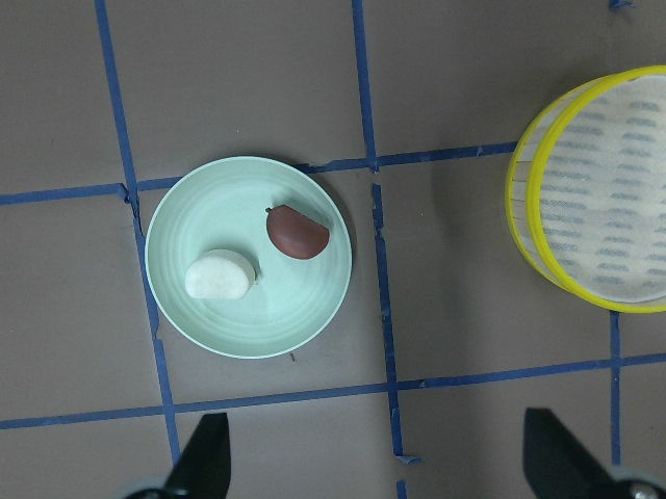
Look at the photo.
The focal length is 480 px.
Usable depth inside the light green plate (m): 0.022
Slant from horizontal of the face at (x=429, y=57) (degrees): 0
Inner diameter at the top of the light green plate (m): 0.192
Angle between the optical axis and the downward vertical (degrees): 9
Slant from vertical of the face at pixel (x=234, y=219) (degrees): 88
